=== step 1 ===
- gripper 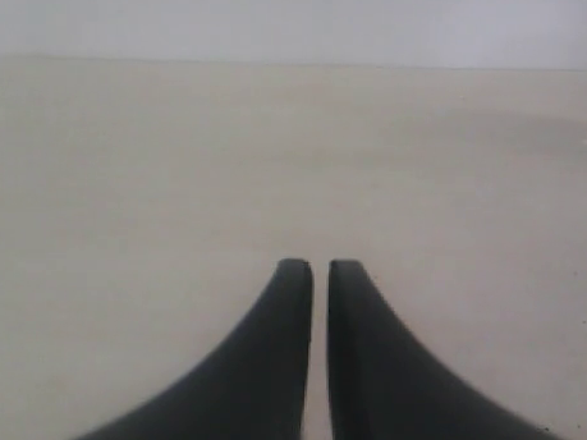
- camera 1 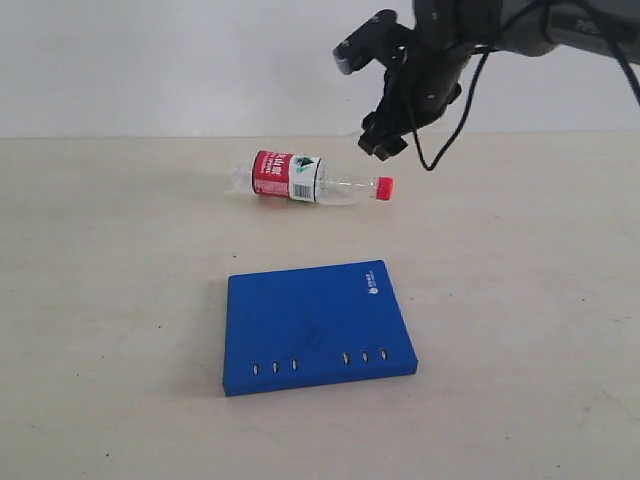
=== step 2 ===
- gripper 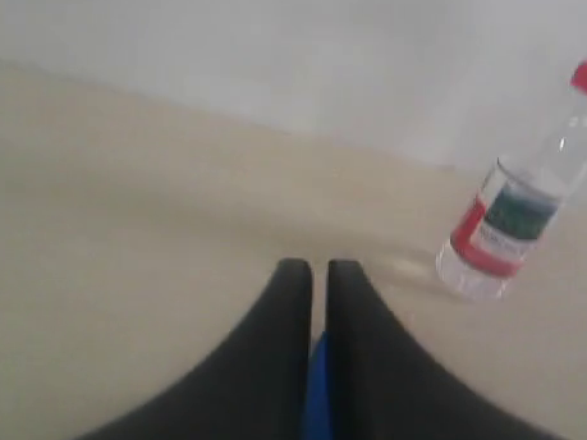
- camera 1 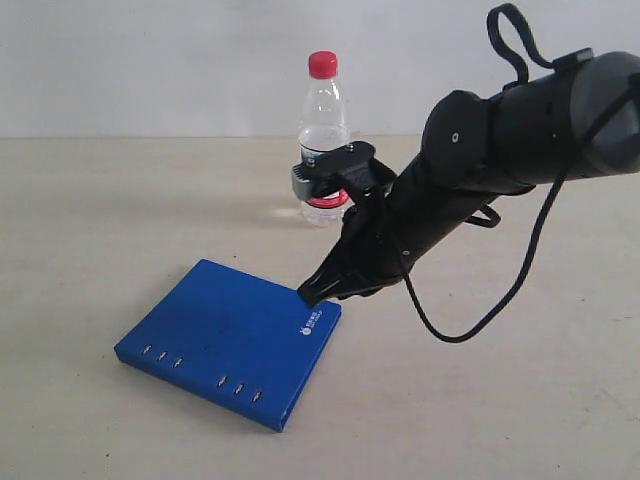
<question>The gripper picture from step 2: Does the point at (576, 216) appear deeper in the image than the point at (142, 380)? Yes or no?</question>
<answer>Yes.</answer>
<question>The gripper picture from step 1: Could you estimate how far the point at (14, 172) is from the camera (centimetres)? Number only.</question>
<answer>51.5</answer>
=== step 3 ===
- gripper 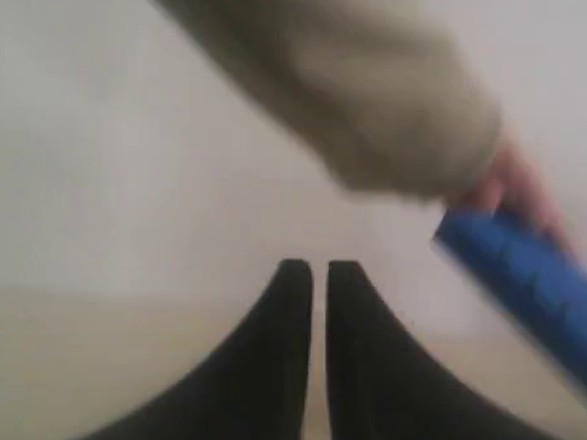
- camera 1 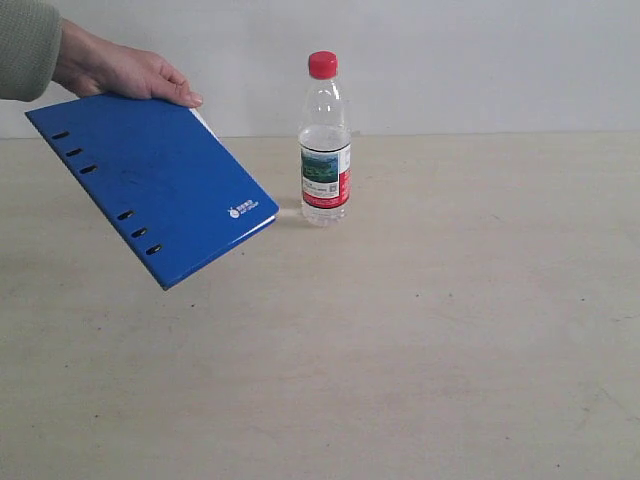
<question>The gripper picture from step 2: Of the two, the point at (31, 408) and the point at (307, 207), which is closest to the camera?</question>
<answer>point at (31, 408)</answer>
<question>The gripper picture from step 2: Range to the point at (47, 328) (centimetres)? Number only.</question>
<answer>39.4</answer>
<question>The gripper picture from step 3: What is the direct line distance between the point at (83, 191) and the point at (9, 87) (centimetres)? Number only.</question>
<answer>12.3</answer>
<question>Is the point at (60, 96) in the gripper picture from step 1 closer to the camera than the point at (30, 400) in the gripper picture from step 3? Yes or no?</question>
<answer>No.</answer>
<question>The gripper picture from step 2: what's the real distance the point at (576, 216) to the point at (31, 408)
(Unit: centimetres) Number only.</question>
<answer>61.0</answer>
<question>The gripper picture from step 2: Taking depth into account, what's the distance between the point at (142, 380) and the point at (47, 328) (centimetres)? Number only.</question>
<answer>6.6</answer>
